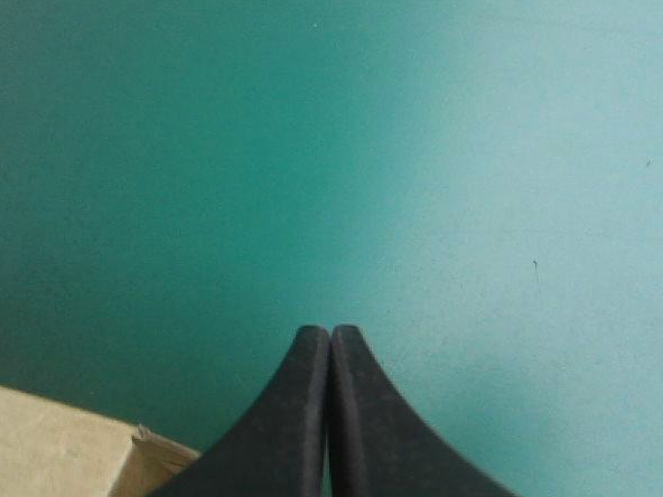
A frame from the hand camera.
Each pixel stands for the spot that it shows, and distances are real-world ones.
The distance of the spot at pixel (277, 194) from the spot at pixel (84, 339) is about 168 mm.
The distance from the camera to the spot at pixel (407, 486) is 66 mm.
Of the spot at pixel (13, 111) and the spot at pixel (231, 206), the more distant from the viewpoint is the spot at pixel (13, 111).
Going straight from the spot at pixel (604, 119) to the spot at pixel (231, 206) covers 248 mm.
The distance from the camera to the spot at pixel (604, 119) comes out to 340 mm.
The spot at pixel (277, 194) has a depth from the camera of 383 mm.
